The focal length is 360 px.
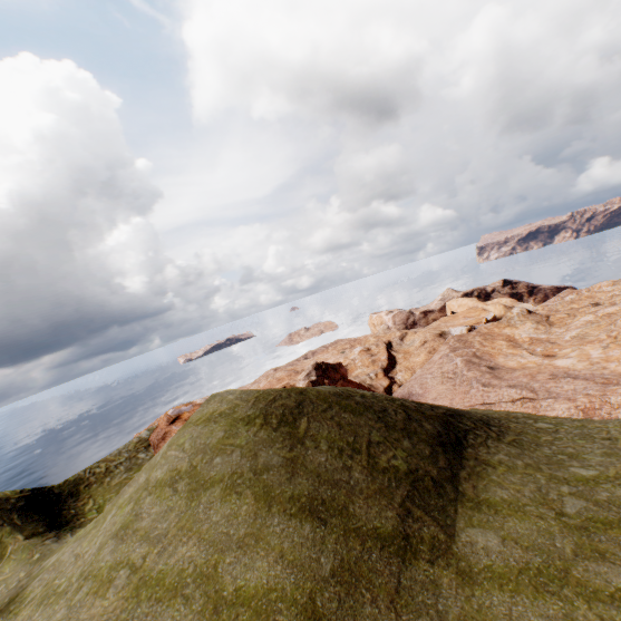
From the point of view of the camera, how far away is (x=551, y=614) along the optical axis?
8114mm

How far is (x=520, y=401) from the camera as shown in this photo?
28326 millimetres

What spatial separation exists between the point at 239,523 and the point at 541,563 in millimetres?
8973

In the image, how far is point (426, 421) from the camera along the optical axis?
17.6 meters

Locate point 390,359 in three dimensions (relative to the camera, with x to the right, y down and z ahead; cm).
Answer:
(1318, 835, 5729)

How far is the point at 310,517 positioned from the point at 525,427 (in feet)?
54.9

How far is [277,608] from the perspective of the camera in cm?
890

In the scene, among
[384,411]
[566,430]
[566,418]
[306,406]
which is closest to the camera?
[306,406]

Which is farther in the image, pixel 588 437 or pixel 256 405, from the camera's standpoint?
pixel 588 437

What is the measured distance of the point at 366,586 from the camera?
30.4 feet

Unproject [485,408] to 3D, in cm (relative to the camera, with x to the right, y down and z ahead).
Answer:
(1550, 885, 3051)

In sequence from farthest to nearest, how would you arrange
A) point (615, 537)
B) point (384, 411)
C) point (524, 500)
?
point (384, 411)
point (524, 500)
point (615, 537)

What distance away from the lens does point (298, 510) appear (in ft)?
37.8

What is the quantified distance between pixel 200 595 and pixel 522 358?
1540 inches

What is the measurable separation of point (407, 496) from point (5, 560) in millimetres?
24423

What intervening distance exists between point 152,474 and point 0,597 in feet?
34.3

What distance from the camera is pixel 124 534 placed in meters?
13.2

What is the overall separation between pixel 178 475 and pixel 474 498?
36.9ft

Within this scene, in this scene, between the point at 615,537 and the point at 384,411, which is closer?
the point at 615,537

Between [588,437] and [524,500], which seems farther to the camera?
[588,437]

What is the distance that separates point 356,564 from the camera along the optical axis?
9.80 m

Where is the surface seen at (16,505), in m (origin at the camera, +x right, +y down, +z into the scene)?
(-20.30, 13.68, 25.52)

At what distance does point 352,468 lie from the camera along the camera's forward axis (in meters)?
13.2
